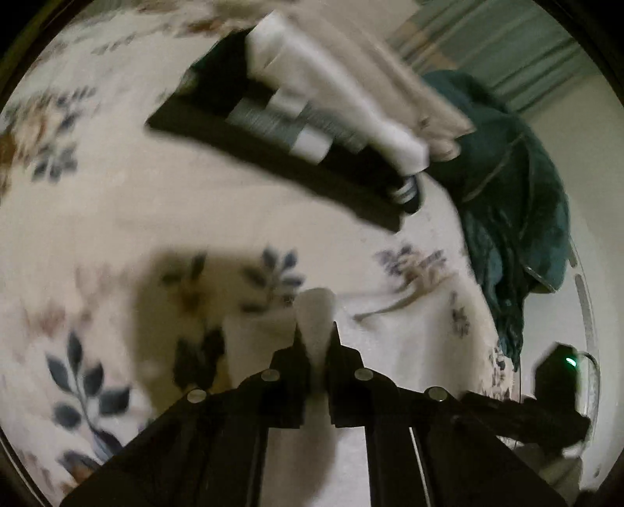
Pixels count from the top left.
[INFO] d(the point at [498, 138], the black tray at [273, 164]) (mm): 630
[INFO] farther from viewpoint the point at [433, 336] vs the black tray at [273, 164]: point at [433, 336]
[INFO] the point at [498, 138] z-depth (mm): 430
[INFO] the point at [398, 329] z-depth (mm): 231
